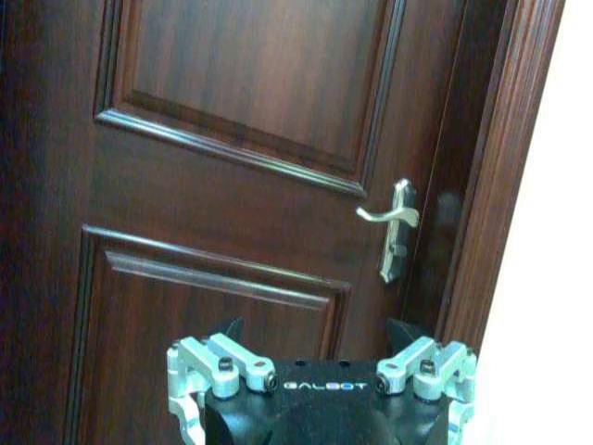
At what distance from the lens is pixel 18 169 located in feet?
1.431

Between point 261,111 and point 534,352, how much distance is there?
0.580m

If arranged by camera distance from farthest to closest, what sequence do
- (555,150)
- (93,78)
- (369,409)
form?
(555,150)
(93,78)
(369,409)

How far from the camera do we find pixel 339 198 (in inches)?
21.11

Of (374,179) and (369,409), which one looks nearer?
(369,409)

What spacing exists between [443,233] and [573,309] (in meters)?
0.276

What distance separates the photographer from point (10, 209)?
44.1 centimetres

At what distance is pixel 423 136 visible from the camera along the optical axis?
0.553 metres

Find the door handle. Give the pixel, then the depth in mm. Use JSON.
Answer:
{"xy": [394, 227], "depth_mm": 551}

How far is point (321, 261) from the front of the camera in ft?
1.790

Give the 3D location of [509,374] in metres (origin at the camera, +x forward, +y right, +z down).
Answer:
(0.540, 0.374, 0.201)

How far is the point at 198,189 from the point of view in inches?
19.24

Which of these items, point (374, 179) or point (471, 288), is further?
point (374, 179)

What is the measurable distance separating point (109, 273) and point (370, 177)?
1.481ft

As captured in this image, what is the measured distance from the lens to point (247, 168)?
19.65 inches

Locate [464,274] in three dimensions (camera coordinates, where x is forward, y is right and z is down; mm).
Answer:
(478, 259, 60)

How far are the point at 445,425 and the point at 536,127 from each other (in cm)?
52.7

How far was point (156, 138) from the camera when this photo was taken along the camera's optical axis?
1.531ft
